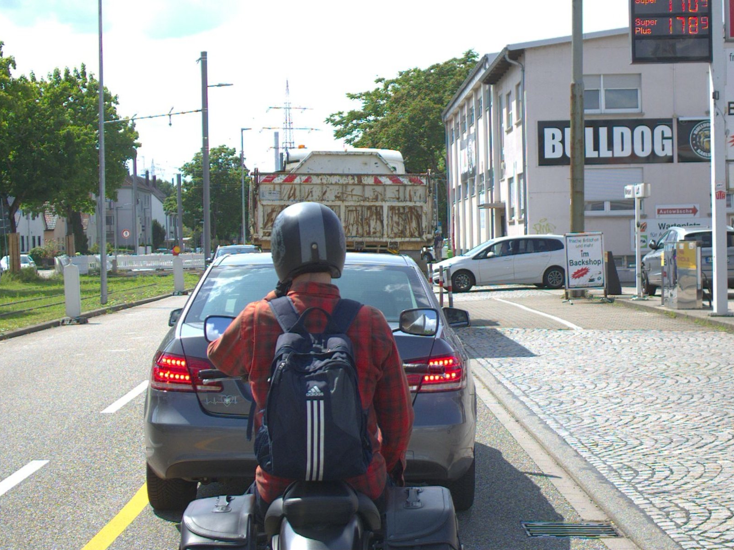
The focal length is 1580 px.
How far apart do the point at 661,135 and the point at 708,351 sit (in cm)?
3063

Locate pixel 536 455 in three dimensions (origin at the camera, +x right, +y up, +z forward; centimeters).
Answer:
(125, -131, 1156)

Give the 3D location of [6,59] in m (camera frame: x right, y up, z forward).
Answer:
(-13.56, 8.06, 59.36)

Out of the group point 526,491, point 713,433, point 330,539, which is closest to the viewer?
point 330,539

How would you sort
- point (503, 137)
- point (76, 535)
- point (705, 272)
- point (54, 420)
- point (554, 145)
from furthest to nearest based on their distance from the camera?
point (503, 137), point (554, 145), point (705, 272), point (54, 420), point (76, 535)

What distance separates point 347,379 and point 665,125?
46.1 m

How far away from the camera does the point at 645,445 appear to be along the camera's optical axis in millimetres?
11582

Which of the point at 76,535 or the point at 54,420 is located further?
the point at 54,420

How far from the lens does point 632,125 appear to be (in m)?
49.4

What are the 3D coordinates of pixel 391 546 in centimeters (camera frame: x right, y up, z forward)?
(8, -84, 490)

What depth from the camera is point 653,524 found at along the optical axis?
8.53 metres

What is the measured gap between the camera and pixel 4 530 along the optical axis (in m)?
8.41

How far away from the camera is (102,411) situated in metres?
14.2

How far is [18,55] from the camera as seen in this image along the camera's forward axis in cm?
6308

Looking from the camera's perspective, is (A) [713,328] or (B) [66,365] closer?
(B) [66,365]

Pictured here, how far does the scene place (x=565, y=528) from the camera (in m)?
8.65

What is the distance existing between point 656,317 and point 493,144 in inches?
1626

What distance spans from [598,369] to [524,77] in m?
37.2

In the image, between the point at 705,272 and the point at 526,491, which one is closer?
the point at 526,491

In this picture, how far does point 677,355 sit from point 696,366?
157 cm

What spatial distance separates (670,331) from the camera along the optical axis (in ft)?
77.5

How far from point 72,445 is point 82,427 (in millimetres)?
1196

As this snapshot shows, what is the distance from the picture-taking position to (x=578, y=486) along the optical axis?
10.0 metres
